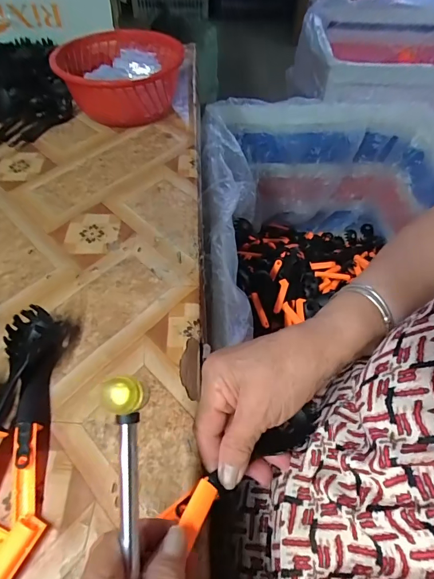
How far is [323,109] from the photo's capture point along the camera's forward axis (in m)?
1.125

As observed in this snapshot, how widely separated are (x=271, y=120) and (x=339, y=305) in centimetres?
99.4

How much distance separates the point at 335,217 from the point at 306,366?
4.007ft

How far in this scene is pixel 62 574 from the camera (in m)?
0.228

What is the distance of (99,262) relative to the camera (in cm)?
38.9

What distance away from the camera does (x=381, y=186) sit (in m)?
1.193

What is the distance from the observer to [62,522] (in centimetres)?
24.5

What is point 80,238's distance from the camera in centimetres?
40.8

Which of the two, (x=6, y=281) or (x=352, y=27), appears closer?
(x=6, y=281)

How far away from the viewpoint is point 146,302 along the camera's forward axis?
0.357 metres

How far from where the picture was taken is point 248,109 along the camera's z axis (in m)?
1.113

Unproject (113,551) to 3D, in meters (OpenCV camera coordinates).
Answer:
(-0.051, 0.128, 0.183)

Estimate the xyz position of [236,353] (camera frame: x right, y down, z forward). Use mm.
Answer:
(14, 45, 264)

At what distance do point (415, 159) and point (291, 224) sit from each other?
0.439m

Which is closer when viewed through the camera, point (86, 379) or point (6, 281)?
point (86, 379)

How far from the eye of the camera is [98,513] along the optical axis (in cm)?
24.9

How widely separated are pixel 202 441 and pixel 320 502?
0.085m

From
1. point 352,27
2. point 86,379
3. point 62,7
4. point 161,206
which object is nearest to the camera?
point 86,379

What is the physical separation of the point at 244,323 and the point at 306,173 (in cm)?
71.5

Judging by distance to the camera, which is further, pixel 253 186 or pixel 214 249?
pixel 253 186

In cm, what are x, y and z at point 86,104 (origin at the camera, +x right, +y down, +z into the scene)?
(-18.5, -26.1, 52.8)

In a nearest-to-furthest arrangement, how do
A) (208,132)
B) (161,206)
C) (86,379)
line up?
1. (86,379)
2. (161,206)
3. (208,132)

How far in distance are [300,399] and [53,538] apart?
7.20 inches
